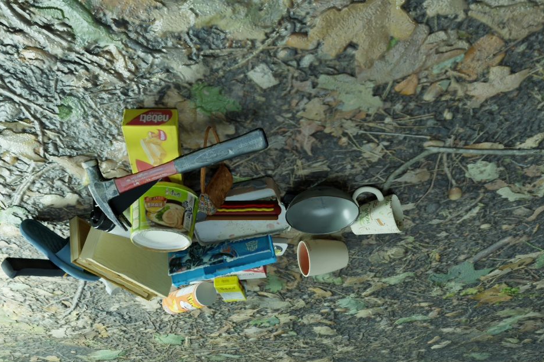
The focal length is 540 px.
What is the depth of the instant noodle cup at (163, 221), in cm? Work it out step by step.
Edges: (163, 181), (163, 252)
True size parallel to the image plane ≈ 13.7 cm
Size in the image = 252 - 181 = 71 px
Depth = focal length * true size / size in the image = 540 * 13.7 / 71 = 104.2 cm
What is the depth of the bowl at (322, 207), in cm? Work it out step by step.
Edges: (286, 211), (359, 211)
True size parallel to the image plane ≈ 15.2 cm
Size in the image = 359 - 286 = 73 px
Depth = focal length * true size / size in the image = 540 * 15.2 / 73 = 112.4 cm
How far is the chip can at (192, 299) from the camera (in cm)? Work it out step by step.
Edges: (162, 306), (216, 291)
True size parallel to the image plane ≈ 15.2 cm
Size in the image = sqrt((216 - 162)^2 + (306 - 291)^2) = 56 px
Depth = focal length * true size / size in the image = 540 * 15.2 / 56 = 146.6 cm
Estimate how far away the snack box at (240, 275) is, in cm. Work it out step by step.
Edges: (173, 284), (266, 274)
True size parallel to the image plane ≈ 24.0 cm
Size in the image = sqrt((266 - 173)^2 + (284 - 274)^2) = 94 px
Depth = focal length * true size / size in the image = 540 * 24.0 / 94 = 137.9 cm
